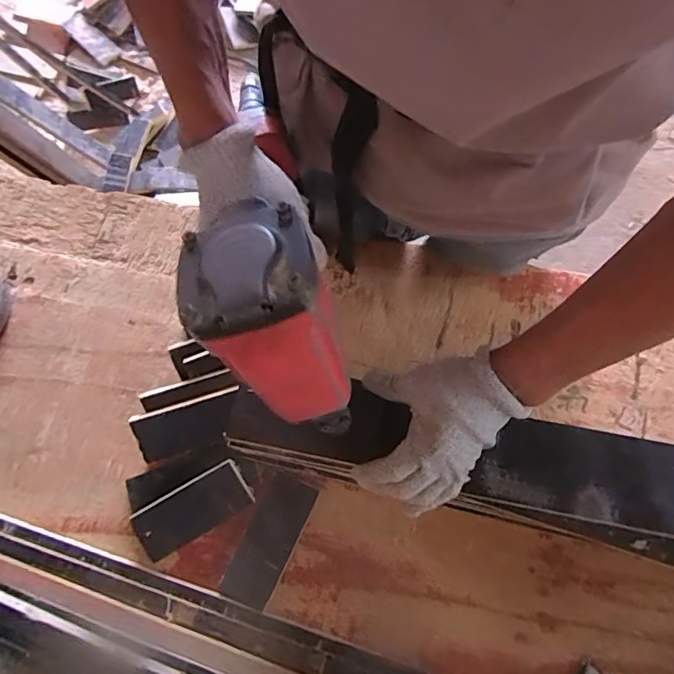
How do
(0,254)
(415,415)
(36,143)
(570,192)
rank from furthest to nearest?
(36,143) > (0,254) > (415,415) > (570,192)

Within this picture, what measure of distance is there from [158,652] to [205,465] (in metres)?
0.20

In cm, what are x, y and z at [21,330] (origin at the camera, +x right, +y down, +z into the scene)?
(-44.6, -0.9, 71.5)

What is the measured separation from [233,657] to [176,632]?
6.9 centimetres

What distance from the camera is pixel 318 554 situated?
605 millimetres

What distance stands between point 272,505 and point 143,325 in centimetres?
30.6

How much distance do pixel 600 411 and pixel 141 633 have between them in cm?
60.4

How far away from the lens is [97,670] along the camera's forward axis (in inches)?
21.60

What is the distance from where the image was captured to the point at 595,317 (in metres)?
0.35

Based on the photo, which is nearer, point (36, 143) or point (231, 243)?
point (231, 243)

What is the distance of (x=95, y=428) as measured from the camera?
66.2 centimetres

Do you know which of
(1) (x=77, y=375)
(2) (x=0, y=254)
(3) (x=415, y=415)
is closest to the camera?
(3) (x=415, y=415)

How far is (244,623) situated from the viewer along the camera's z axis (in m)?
0.57

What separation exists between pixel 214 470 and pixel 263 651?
20.4 centimetres

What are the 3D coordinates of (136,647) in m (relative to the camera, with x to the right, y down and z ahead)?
(-0.219, 0.341, 0.555)

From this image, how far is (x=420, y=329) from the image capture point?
2.261 feet

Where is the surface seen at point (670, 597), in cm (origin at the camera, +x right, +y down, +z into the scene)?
(37.5, 29.4, 56.9)

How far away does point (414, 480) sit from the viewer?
43.3 cm

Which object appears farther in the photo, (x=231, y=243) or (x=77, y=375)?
(x=77, y=375)

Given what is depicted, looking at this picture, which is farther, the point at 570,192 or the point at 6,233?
the point at 6,233

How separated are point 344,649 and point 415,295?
0.44m

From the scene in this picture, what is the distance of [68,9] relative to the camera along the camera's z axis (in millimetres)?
1820

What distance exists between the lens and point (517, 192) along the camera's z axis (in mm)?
382
